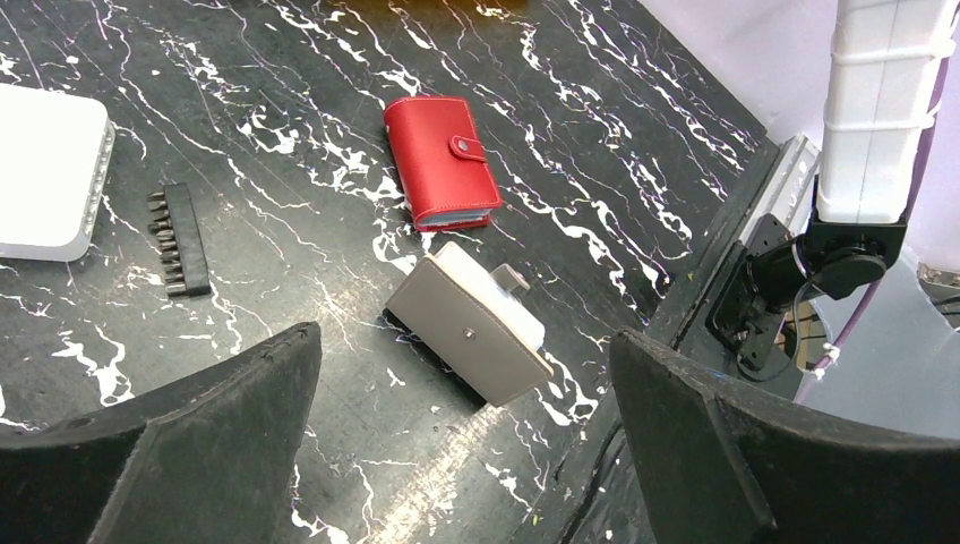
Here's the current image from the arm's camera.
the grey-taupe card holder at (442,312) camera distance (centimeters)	31
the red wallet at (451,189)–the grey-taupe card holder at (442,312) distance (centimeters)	11
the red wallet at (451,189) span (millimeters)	110
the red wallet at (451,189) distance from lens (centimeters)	37
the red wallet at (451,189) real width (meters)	0.07
